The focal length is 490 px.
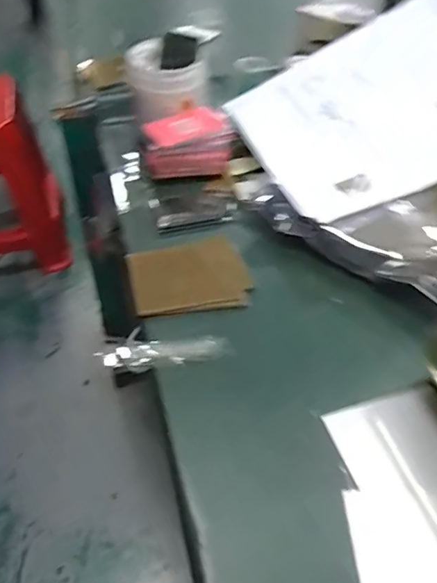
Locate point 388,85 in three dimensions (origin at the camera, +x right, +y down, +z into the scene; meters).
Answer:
(0.187, -0.228, 0.542)

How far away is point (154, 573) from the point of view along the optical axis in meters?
0.97

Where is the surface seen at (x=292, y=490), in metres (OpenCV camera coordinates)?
(0.067, 0.182, 0.456)

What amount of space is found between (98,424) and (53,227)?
24.40 inches

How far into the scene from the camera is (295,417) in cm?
46.4

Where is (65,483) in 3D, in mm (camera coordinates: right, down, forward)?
(-337, 421, 1062)

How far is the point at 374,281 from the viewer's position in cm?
47.6

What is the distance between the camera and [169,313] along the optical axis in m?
0.46

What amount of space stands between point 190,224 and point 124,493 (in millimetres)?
745

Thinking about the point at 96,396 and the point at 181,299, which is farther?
the point at 96,396

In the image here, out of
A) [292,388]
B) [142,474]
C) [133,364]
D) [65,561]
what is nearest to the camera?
[133,364]

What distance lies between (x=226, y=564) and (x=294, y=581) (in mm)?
60

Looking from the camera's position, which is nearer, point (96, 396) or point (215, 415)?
point (215, 415)

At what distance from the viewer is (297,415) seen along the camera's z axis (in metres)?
0.46

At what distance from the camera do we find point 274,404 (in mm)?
465

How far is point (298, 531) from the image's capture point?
1.458ft

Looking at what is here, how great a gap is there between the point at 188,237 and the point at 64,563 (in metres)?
0.79

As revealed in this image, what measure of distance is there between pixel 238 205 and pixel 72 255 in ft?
3.33

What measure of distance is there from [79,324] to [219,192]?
0.85 m

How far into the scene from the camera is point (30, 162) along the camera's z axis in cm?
163.1

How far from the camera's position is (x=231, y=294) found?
47.2 cm

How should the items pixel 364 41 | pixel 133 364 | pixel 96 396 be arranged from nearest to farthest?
pixel 133 364
pixel 364 41
pixel 96 396

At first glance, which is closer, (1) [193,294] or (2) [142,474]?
(1) [193,294]
